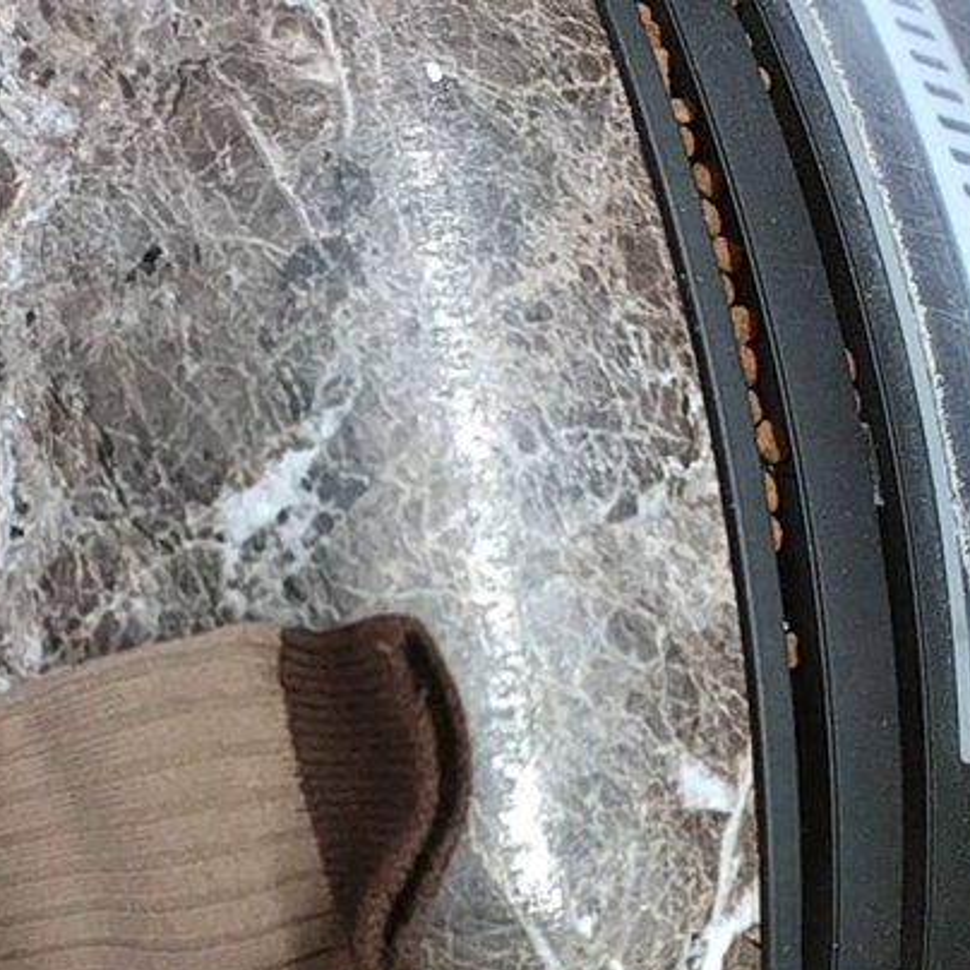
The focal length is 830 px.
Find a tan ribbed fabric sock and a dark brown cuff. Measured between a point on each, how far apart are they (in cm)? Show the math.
Tan ribbed fabric sock: pixel (82, 899), depth ~ 11.7 cm
Dark brown cuff: pixel (375, 714), depth ~ 12.0 cm
Gap in the image plane ~ 5.5 cm
Depth gap = 12.0 - 11.7 = 0.3 cm
Distance = sqrt(gap in the image plane**2 + depth gap**2) = sqrt(5.5**2 + 0.3**2) = 5.5 cm
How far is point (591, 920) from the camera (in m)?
0.135
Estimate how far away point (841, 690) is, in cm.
14.6
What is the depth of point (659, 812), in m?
0.138
